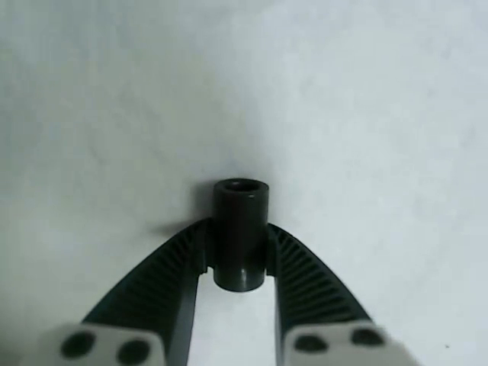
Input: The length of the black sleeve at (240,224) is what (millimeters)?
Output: 41mm
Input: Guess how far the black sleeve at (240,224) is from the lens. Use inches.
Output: 5in
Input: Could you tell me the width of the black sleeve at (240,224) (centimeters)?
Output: 2cm
